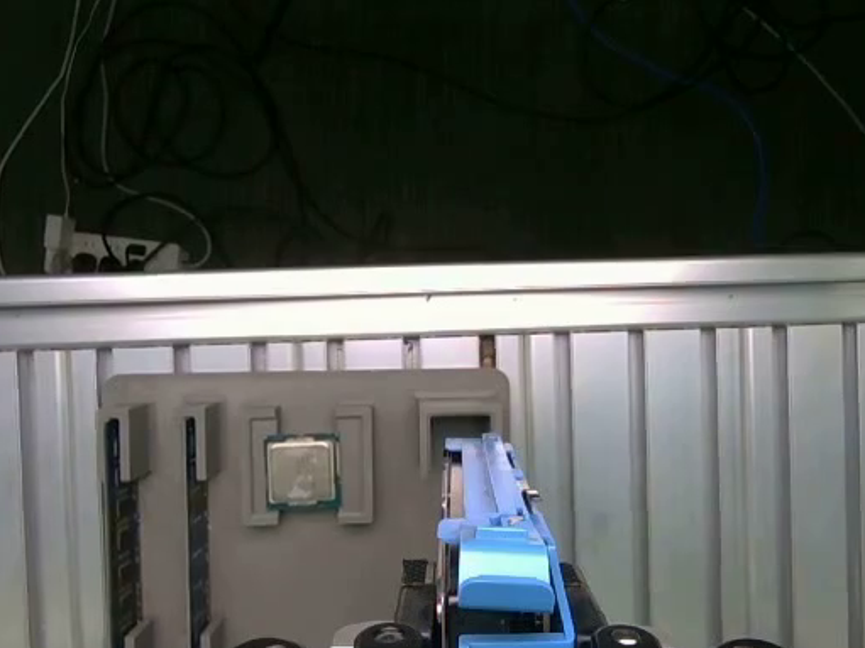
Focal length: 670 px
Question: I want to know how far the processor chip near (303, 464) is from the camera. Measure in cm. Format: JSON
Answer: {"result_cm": 32.9}

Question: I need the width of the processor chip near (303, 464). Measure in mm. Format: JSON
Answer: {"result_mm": 34}

